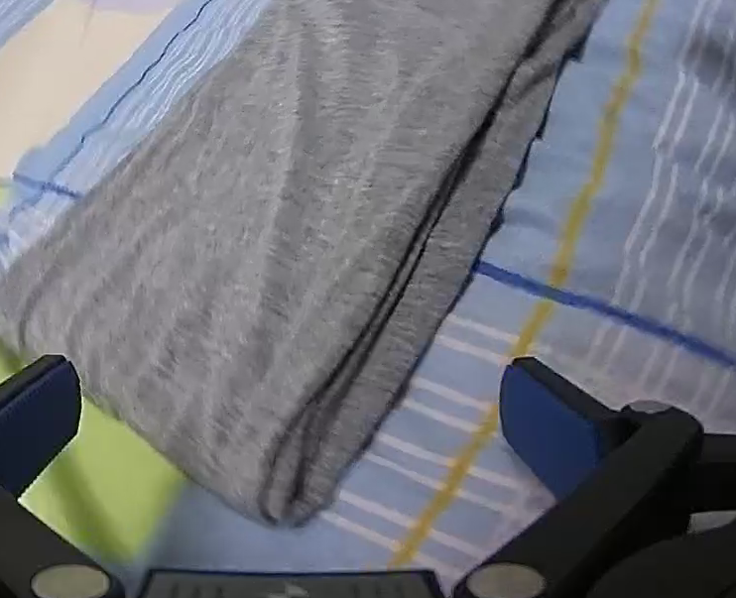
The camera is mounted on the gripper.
Less than 300 millimeters between the lens and pixel 434,231? Return a boolean.
True
For this image, determine the depth of pixel 150,413. (in mm)
206 millimeters.
I'm trying to figure out if pixel 136,428 or pixel 292,28 is closer to the camera. Which?
Pixel 136,428.
What's the distance to pixel 727,447 from the camera position (mm)?
96 millimeters.
So how far away from us is pixel 186,287 in this picture (mm)?
230 millimeters.
is the camera less than 260 millimeters away from pixel 113,506
Return a boolean.
True
